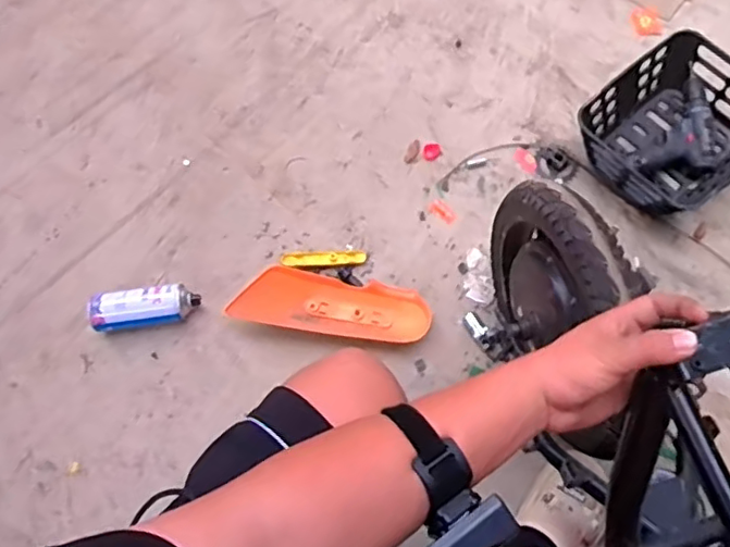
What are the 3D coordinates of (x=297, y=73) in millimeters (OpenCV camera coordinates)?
(-144, -429, 1360)

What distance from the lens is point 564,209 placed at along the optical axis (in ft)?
2.57

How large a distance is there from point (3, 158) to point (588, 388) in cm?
123.8

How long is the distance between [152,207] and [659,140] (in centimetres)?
100.6

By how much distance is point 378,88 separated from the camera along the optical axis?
1.34m

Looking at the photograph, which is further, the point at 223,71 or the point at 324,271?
the point at 223,71

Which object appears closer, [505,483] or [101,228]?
[505,483]

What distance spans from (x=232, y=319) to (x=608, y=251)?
677mm

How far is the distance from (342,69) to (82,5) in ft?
1.99

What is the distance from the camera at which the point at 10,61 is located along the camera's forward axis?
4.460ft

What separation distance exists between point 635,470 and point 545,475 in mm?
506

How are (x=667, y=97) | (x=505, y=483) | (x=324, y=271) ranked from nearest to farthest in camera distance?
(x=505, y=483)
(x=324, y=271)
(x=667, y=97)

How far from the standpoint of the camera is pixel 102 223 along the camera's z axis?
1229 mm

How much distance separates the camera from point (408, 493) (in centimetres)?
43.3

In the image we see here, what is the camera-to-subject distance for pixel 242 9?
1.44 meters

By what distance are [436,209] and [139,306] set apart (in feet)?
1.89

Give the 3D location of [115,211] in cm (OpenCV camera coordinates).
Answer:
(-48.2, -12.0, 123.4)

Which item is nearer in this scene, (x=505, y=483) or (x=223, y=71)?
(x=505, y=483)

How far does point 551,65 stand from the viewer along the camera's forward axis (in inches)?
53.62

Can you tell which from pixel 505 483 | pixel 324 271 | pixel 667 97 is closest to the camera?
pixel 505 483

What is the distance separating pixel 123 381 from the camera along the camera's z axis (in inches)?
43.83

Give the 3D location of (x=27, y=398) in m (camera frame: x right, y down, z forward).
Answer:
(-0.582, 0.216, 1.105)

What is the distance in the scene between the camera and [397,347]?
1131 mm
